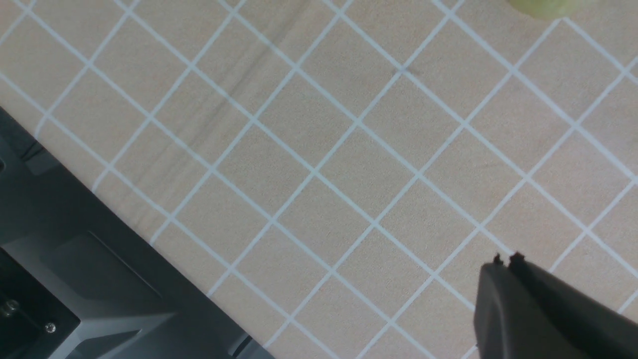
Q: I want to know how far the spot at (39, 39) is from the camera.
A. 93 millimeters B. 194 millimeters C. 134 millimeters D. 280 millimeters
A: D
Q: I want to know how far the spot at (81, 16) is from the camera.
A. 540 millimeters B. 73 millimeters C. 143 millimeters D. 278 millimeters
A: D
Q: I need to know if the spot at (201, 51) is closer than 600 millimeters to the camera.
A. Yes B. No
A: A
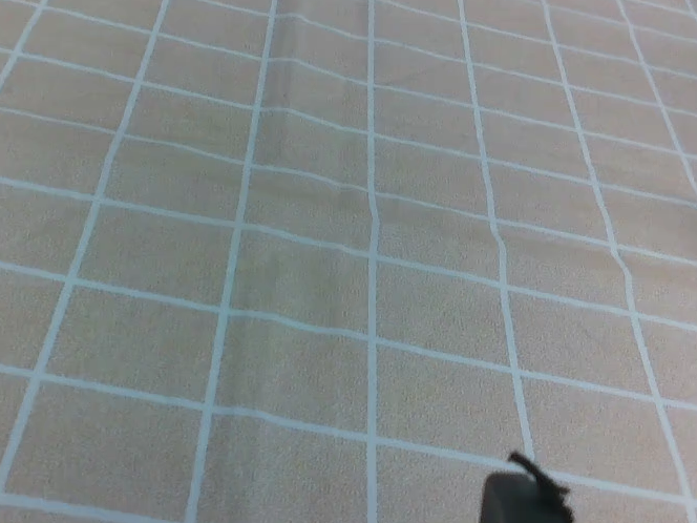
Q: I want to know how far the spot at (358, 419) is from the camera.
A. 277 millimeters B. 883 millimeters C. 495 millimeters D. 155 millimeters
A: A
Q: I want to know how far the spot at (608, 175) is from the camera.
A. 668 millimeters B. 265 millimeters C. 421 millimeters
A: C
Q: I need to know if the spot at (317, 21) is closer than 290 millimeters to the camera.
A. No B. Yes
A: A
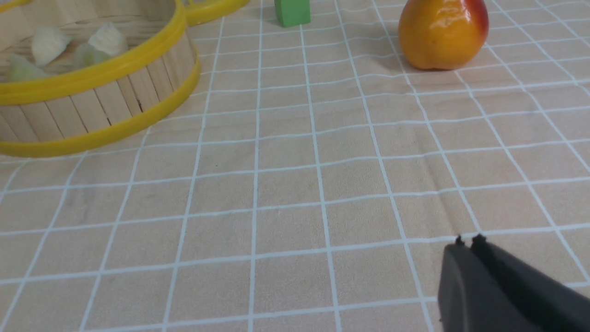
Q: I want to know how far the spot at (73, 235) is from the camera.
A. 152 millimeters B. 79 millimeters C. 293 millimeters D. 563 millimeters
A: C
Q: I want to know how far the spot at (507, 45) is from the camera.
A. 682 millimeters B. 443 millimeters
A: B
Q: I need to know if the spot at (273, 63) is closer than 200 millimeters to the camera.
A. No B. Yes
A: A
